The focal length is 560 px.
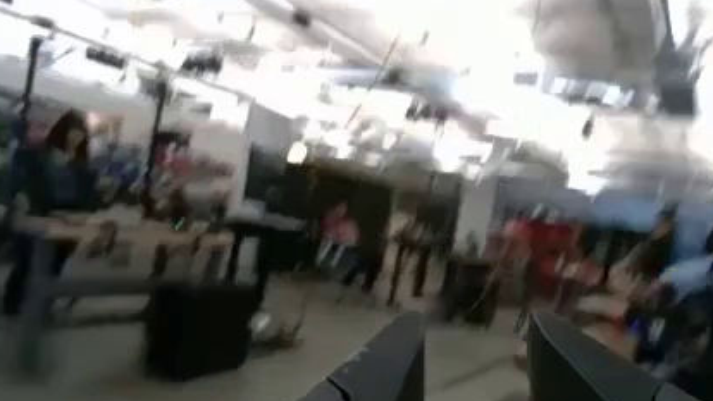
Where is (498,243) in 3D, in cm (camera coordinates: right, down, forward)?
(138.2, 41.8, 528.9)

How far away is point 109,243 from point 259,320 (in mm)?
1459

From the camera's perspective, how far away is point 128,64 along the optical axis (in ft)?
17.004

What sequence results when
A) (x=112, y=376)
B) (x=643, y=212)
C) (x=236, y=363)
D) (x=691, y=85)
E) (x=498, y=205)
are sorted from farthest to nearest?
(x=498, y=205), (x=643, y=212), (x=691, y=85), (x=236, y=363), (x=112, y=376)

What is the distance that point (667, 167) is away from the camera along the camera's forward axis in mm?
4798

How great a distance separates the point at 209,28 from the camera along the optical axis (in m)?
5.419

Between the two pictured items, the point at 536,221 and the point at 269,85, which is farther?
the point at 269,85

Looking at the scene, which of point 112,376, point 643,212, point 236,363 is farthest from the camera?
point 643,212

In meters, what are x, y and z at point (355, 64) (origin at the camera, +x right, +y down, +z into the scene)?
(0.011, -1.272, 5.411)

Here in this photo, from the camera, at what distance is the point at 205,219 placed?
411.5 centimetres

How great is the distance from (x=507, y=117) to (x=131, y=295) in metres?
3.579

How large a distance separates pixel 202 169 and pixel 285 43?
1.453 meters

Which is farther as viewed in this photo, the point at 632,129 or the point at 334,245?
the point at 334,245

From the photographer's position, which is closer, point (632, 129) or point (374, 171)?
point (632, 129)

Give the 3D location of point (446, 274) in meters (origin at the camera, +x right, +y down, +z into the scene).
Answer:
(0.901, 0.736, 5.447)

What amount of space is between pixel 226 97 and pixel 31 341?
2859 mm

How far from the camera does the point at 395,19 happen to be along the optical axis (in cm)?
454.6

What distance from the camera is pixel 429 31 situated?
4653 millimetres

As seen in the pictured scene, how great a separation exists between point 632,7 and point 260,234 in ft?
10.130

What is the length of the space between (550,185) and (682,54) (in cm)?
168.3

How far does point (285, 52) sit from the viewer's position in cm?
550.6

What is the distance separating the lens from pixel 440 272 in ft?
17.993

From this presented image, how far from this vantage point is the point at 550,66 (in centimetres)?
470.3
